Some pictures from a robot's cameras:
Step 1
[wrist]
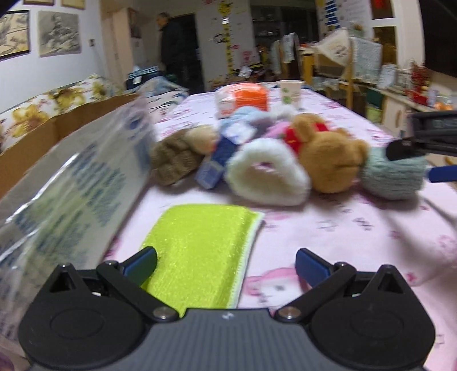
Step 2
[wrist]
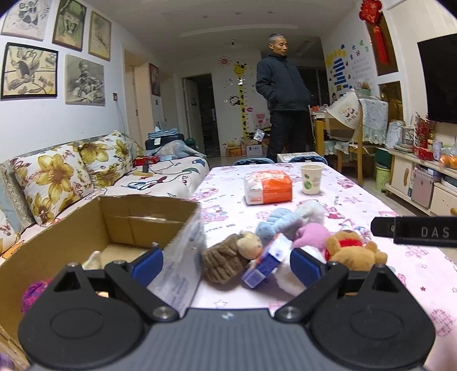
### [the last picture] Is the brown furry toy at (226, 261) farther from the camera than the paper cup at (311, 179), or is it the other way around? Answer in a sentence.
The paper cup, it's more distant.

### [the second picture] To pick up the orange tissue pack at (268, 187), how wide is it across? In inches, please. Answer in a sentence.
That'd be about 4.7 inches.

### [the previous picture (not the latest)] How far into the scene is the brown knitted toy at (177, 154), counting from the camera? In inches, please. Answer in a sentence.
That's 8.6 inches.

